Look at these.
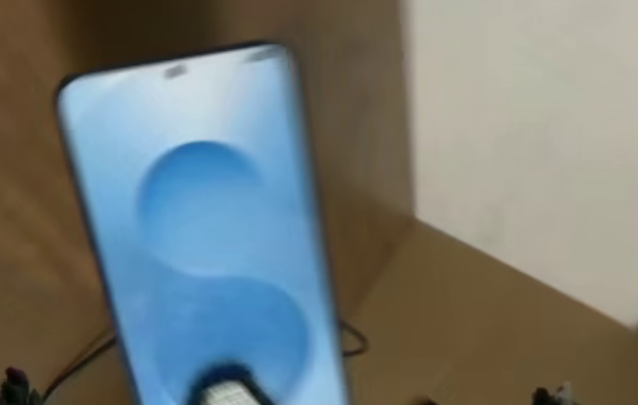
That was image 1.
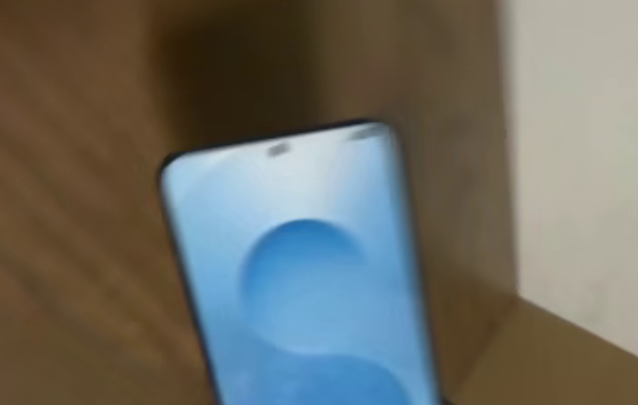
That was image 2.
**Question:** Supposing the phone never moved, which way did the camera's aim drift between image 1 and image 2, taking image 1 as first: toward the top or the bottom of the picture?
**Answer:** the top

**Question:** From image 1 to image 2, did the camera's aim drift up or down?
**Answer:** up

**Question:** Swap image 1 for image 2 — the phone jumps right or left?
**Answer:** right

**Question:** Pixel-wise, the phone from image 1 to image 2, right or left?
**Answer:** right

